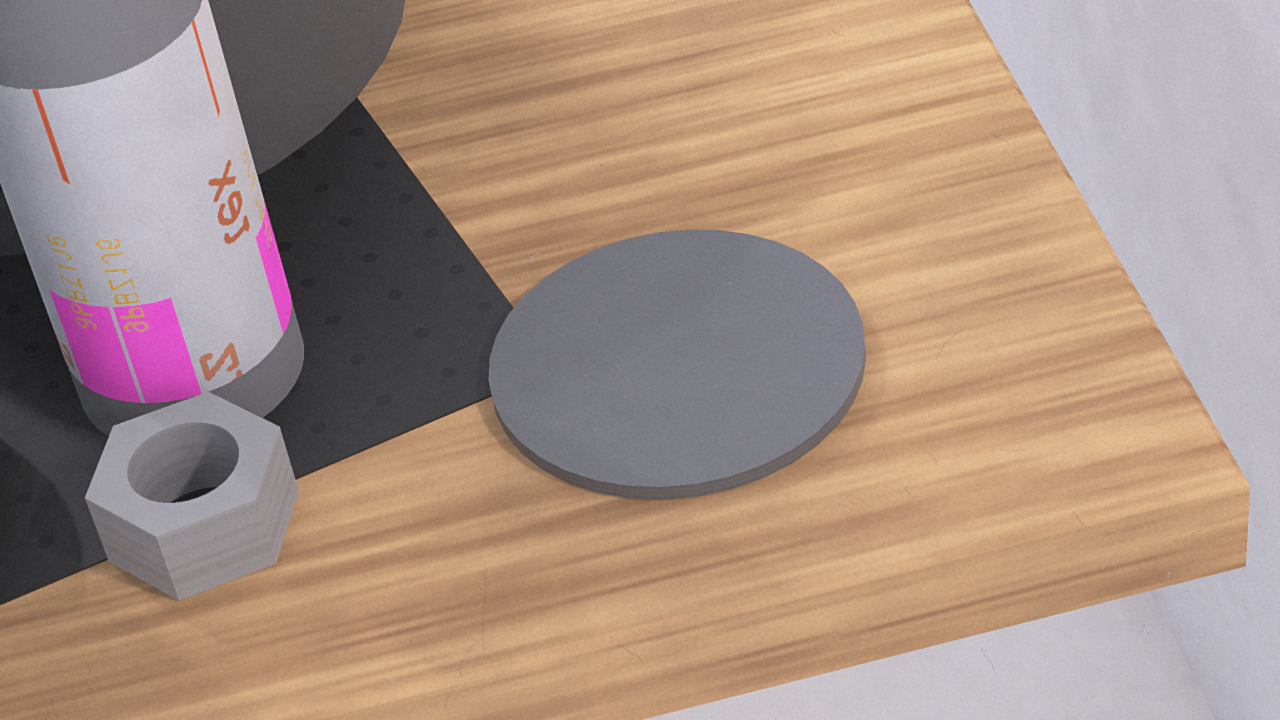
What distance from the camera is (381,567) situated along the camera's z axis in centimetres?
56.5

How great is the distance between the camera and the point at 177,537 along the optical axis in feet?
1.815

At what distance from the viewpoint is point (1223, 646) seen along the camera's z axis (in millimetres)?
1464

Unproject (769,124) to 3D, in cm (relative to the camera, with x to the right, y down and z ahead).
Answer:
(3.3, -6.0, 66.4)

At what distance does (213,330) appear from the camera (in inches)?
22.90

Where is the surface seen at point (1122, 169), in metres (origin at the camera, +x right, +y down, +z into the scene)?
(0.266, -0.105, 1.436)

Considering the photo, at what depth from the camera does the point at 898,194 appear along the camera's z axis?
0.638 m

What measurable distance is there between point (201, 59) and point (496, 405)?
0.104 metres

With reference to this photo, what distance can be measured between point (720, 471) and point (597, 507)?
28 mm

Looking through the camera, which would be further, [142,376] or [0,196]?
[0,196]

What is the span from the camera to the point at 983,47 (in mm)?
677

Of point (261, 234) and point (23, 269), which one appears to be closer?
point (261, 234)

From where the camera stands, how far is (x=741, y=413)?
1.905 feet

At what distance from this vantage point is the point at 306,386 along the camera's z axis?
611 millimetres

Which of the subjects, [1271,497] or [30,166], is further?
[1271,497]

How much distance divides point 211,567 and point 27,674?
1.75 inches

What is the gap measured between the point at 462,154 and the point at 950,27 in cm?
13.3
